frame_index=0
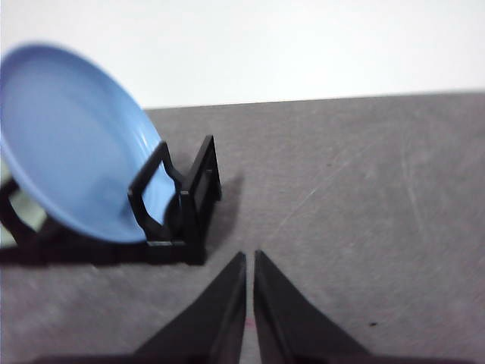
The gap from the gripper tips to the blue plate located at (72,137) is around 27.0 cm.
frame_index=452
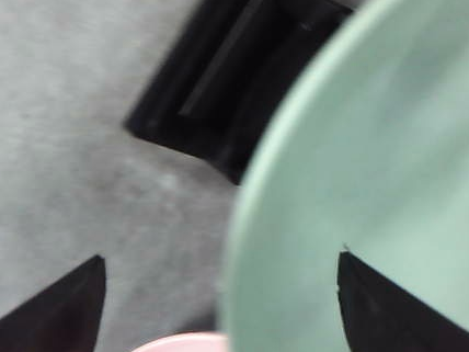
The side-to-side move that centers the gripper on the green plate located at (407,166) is 6.0 cm right.
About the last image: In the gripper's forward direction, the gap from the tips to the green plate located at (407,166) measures 4.3 cm.
